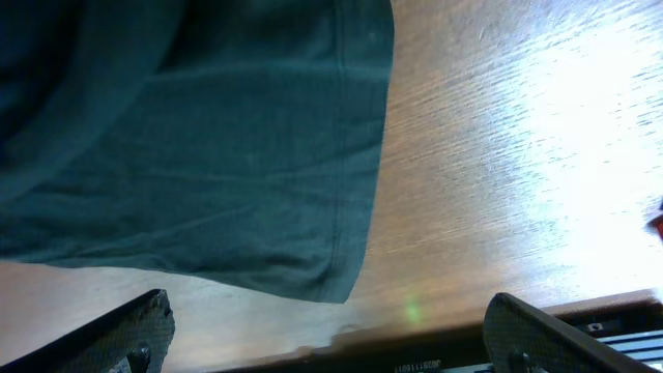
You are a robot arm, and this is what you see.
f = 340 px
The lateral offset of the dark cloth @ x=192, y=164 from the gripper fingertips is 86 millimetres to the left.
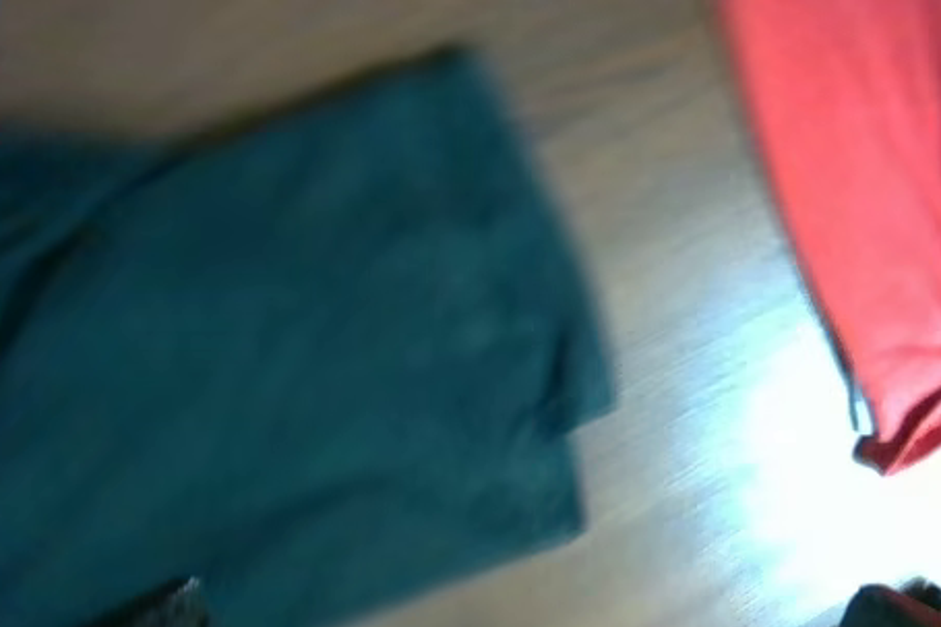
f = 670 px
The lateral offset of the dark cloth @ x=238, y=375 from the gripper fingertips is 132 millimetres to the left.
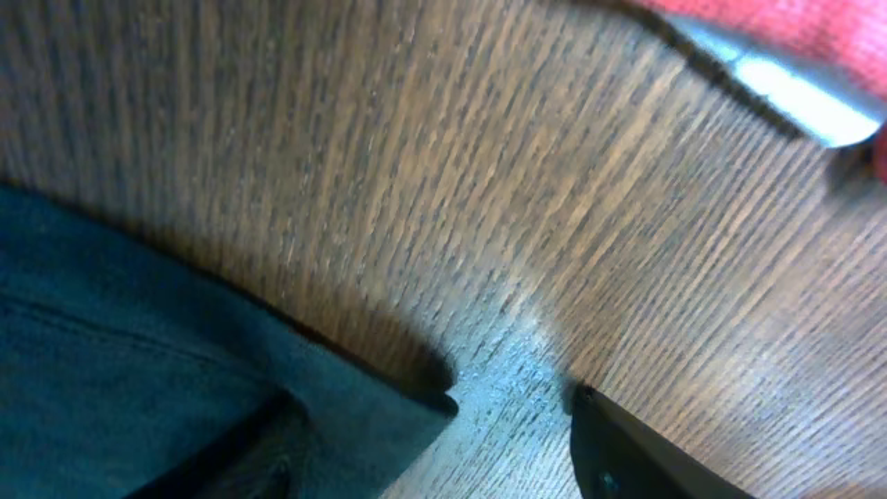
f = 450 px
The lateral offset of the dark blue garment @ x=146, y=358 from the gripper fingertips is 56 millimetres to the left.
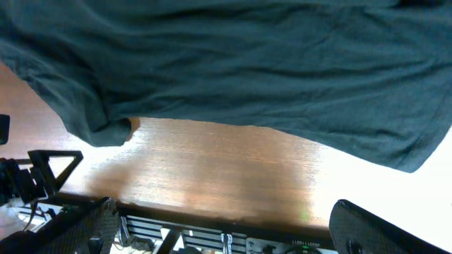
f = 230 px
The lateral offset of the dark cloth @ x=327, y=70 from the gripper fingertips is 129 millimetres to the right.
